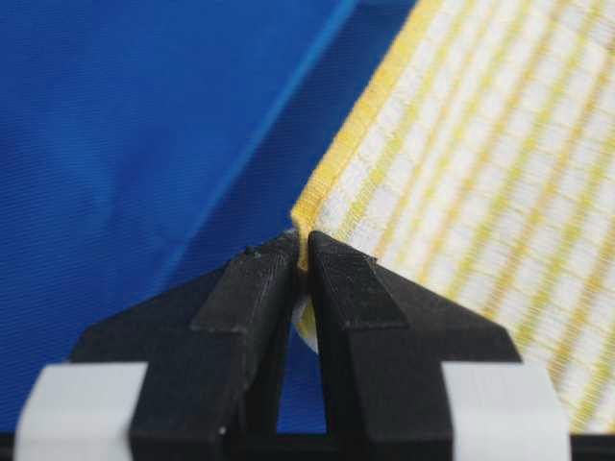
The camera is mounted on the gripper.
[request] How far is the point at (331, 18) from me, looking through this camera, in meters?
[reply] 0.237 meters
[request] How far off is the point at (47, 321) from whoever took this picture, in meters?
[reply] 0.195 meters
[request] I want to know how far the point at (32, 268) is from the camera. I need it in meters.
[reply] 0.201 meters
[request] camera to the point at (204, 122) distance pls
I need it in meters.
[reply] 0.222 meters
[request] Am I right that the point at (110, 142) is closer to the camera than the point at (48, 408), or not? Write 1 for yes and 0 for no.
[reply] 0
[request] How much distance lies between the point at (110, 142) and the point at (184, 255), point to point, in meters?
[reply] 0.052 meters
[request] What distance is there between the point at (204, 122) and the point at (32, 268), in meters?
[reply] 0.078 meters
[request] Let me know whether the point at (184, 255) is farther from the camera than 0.1 meters. Write 1 for yes and 0 for no.
[reply] 1
